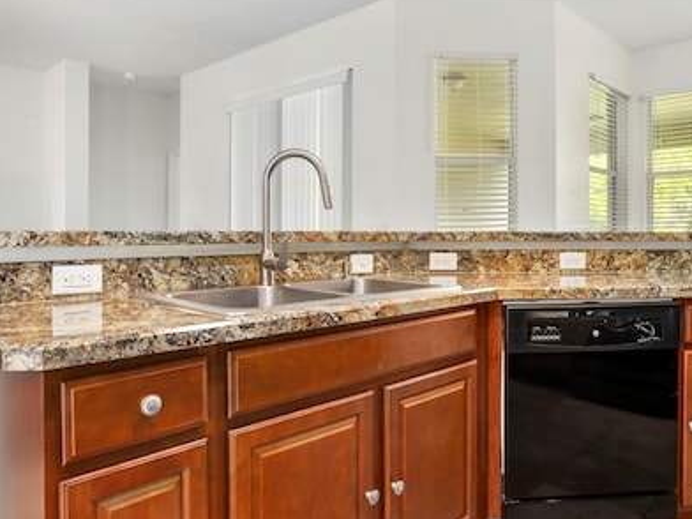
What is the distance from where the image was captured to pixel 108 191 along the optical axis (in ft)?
21.6

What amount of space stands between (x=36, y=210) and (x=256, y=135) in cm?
251

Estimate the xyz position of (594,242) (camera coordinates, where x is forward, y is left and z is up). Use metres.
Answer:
(2.40, -1.09, 0.07)

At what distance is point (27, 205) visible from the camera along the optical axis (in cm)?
601

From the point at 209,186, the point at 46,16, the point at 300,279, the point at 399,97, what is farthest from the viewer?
the point at 209,186

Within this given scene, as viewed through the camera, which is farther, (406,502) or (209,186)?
(209,186)

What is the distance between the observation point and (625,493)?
1825 mm

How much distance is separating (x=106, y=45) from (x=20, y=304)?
431 cm

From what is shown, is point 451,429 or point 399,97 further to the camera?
point 399,97

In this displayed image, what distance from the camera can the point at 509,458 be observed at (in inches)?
70.9

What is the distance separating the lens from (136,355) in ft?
3.52

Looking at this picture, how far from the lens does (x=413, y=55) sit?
3.77m

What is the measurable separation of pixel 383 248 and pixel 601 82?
2923 mm

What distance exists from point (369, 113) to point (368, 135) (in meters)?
0.14

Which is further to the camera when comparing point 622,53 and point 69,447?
point 622,53

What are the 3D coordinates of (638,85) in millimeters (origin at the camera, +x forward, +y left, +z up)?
(4692, -2540, 1514)

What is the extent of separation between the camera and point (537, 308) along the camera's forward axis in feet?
5.77

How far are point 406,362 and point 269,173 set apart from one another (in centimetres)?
74

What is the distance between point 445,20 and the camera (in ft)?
12.4

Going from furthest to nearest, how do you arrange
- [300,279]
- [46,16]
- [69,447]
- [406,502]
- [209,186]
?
1. [209,186]
2. [46,16]
3. [300,279]
4. [406,502]
5. [69,447]

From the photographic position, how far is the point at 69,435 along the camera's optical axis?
1.02m

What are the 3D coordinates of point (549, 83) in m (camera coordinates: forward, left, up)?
(3.73, -1.38, 1.19)

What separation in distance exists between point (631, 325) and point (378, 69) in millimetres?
2717
